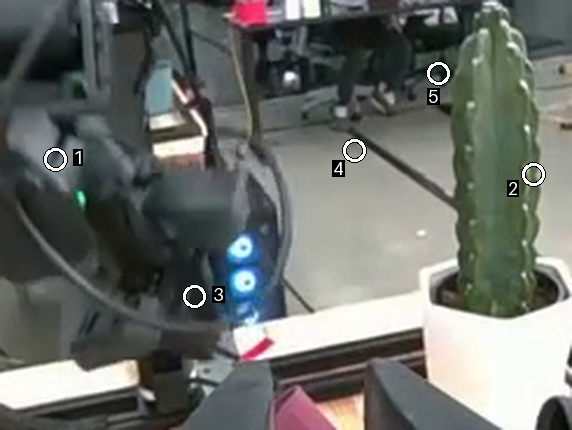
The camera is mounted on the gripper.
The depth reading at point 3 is 499 millimeters.
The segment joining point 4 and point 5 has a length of 1139 millimeters.
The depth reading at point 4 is 4571 millimeters.
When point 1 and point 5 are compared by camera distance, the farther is point 5.
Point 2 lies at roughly 618 millimeters from the camera.
